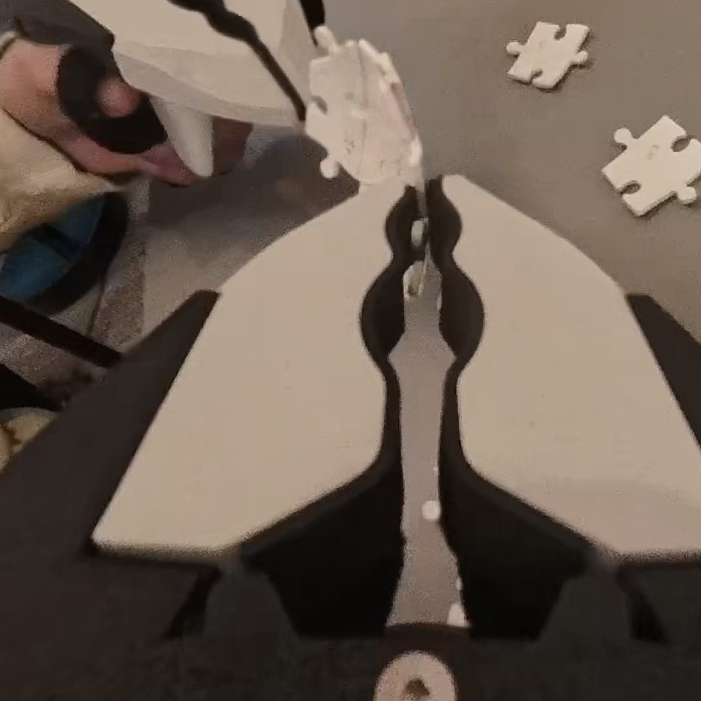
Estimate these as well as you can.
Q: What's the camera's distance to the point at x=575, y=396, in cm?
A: About 7.8 cm.
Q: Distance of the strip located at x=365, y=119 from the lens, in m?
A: About 0.150 m.
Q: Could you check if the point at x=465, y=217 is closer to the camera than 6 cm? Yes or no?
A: No.
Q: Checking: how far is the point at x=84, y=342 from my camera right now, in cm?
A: About 93.5 cm.
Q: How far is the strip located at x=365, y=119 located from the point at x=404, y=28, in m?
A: About 0.190 m.
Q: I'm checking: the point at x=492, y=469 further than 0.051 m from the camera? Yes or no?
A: Yes.
